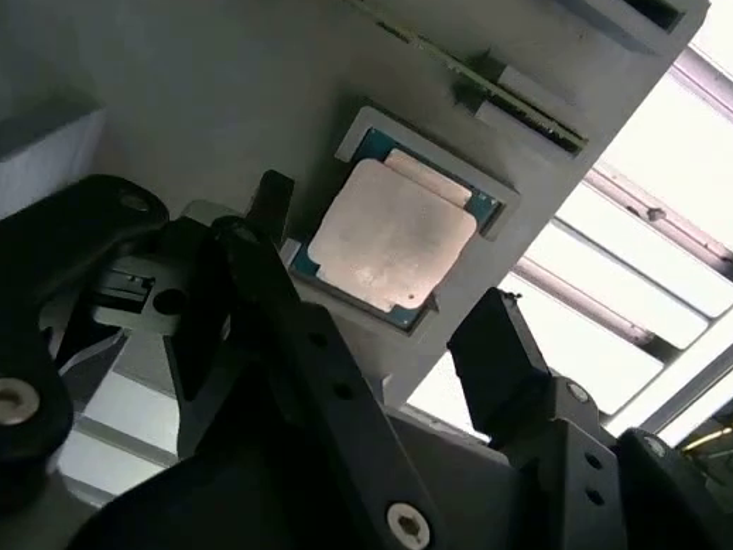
**please estimate depth for the spot at pixel (462, 546)
(in cm) Round it.**
7

**Which is at less depth: the spot at pixel (506, 204) or the spot at pixel (209, 204)?**
spot at pixel (209, 204)

**Is the spot at pixel (699, 53) or is the spot at pixel (76, 506) the farther one from the camera?**
spot at pixel (699, 53)

**Report the depth value at the spot at pixel (617, 303). (in cm) Round it.**
21

**In this picture, how far from the camera is the spot at pixel (314, 101) in cm? Round it.**
17

